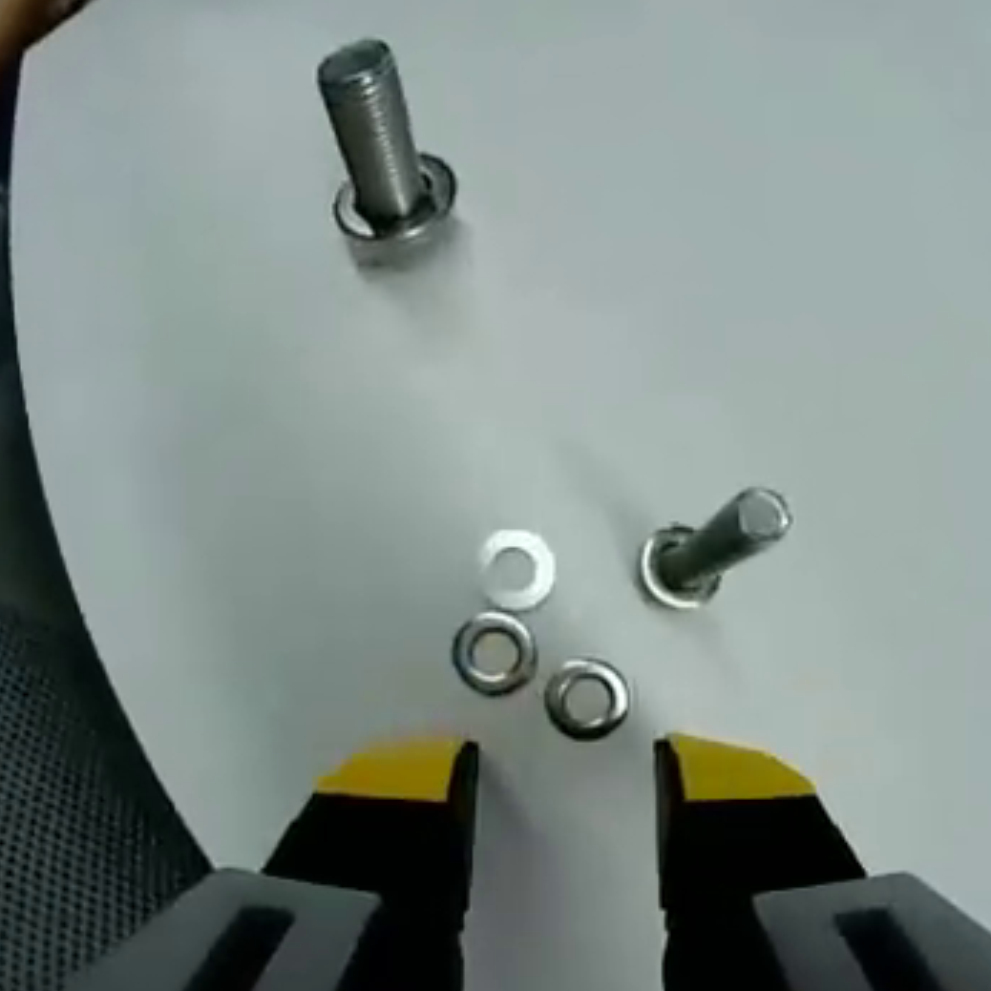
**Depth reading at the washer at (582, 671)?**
137 mm

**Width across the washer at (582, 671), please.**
19 mm

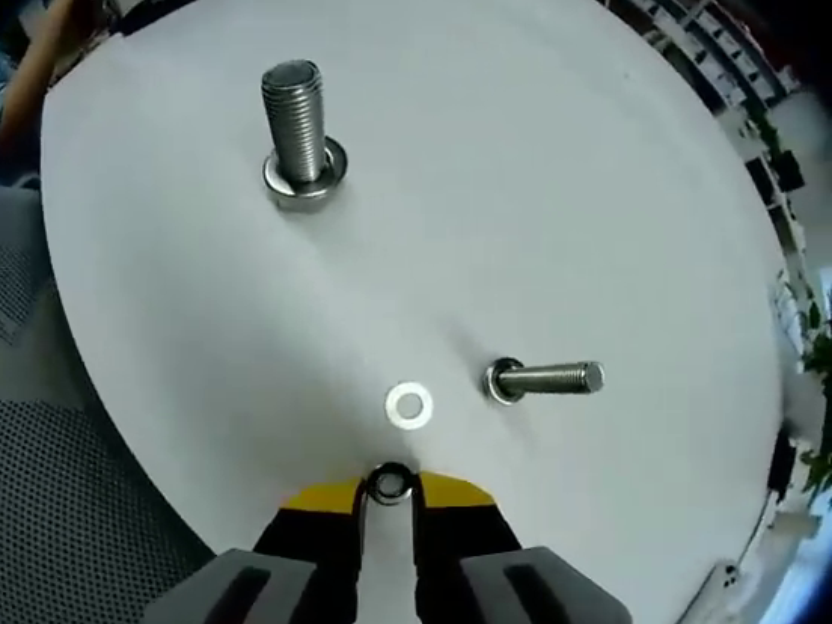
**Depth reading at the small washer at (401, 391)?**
128 mm

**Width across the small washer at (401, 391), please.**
19 mm

